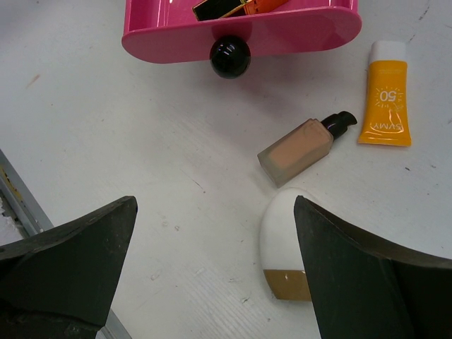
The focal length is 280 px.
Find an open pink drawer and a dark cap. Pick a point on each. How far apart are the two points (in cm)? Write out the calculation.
Open pink drawer: pixel (240, 32), depth ≈ 19.6 cm
Dark cap: pixel (340, 124), depth ≈ 26.5 cm
Difference in the image plane ≈ 11.3 cm
Depth difference = 26.5 - 19.6 = 6.9 cm
Total distance = √(difference in the image plane² + depth difference²) = √(11.3² + 6.9²) = 13.2 cm
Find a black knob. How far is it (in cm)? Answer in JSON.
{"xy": [229, 56], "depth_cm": 19.4}
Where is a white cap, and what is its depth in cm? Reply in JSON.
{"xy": [388, 51], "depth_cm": 28.5}
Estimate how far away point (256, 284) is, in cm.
25.7
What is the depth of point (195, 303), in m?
0.27
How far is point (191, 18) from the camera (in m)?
0.24
